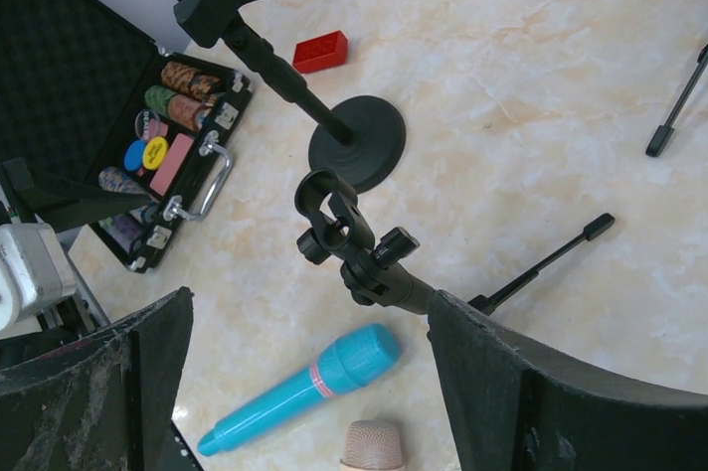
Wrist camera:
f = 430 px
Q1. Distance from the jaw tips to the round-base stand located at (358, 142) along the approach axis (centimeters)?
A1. It's 27.5 centimetres.

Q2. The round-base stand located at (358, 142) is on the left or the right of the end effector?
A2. Right, judging by the image.

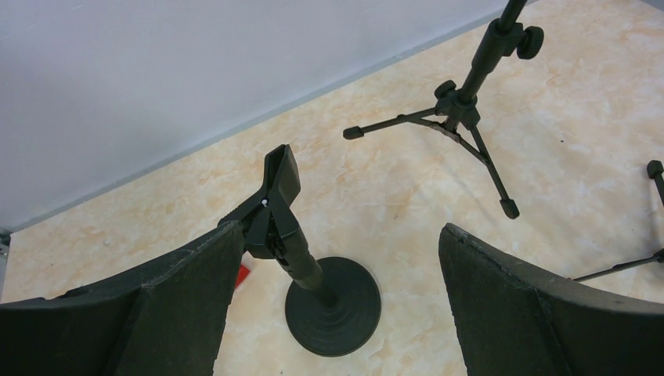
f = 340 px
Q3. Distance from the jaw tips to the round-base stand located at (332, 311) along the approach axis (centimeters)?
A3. It's 5.4 centimetres.

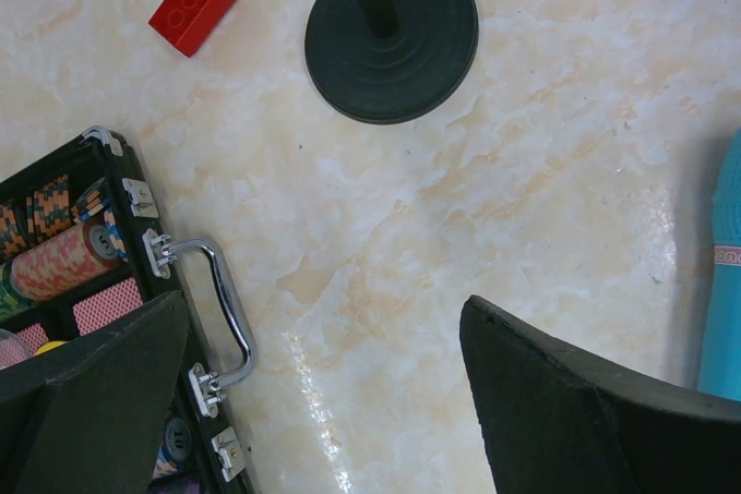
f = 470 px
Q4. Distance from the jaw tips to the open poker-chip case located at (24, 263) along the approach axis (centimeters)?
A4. It's 12.2 centimetres.

